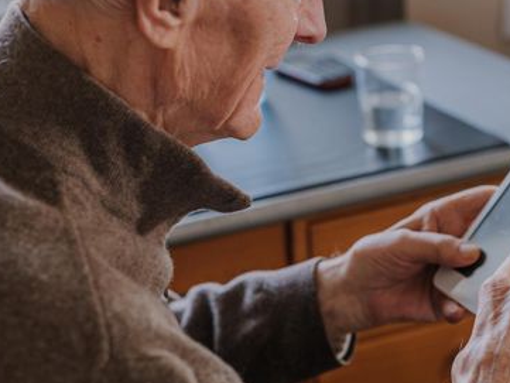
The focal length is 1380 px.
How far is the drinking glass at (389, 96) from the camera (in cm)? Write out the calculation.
Opposite edges: (388, 44), (388, 149)
Real size ≈ 11.8 cm
Apparent size = 149 − 44 = 105 px
Distance = focal length × real size ÷ apparent size = 1380 × 11.8 ÷ 105 = 155.1 cm
